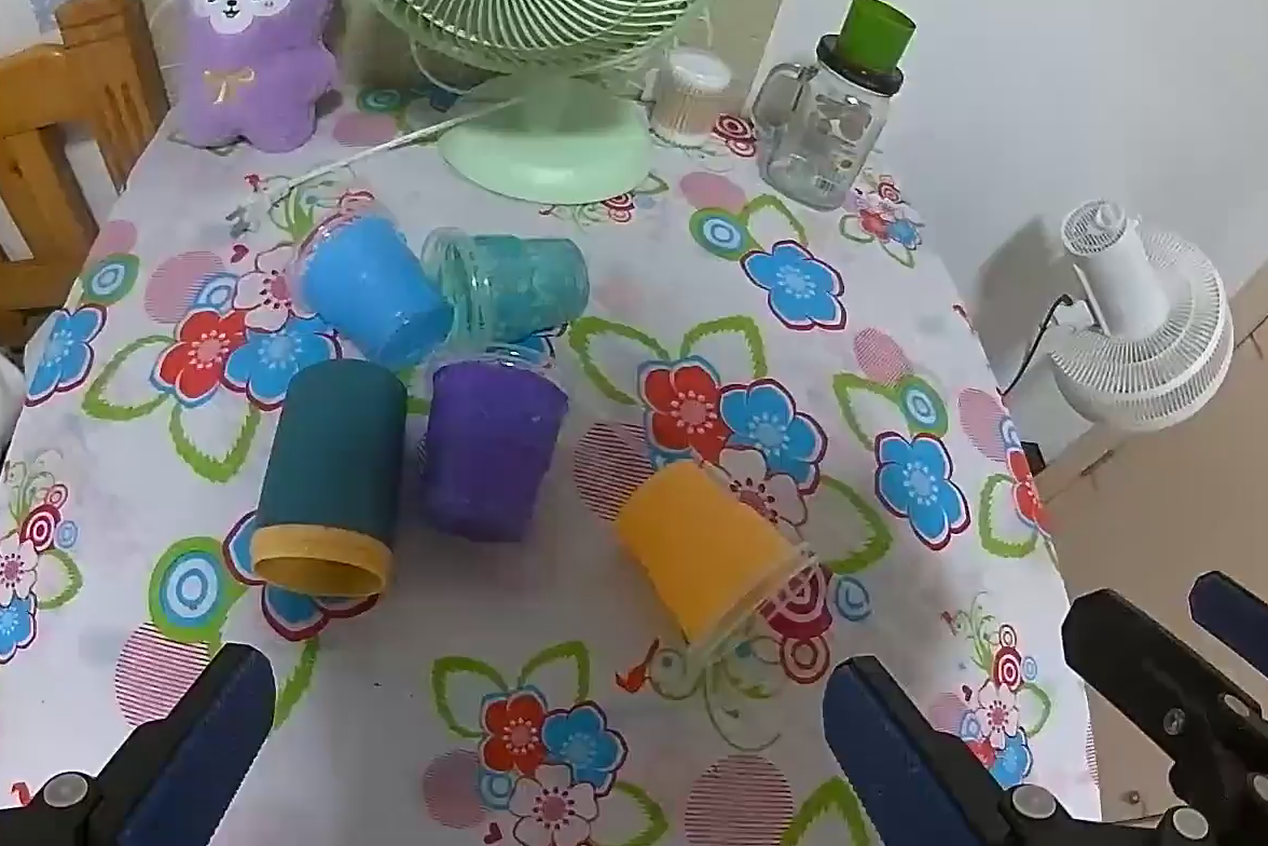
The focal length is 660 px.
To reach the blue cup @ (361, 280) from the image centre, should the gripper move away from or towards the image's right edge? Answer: away from
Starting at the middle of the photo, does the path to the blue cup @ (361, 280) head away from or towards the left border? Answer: towards
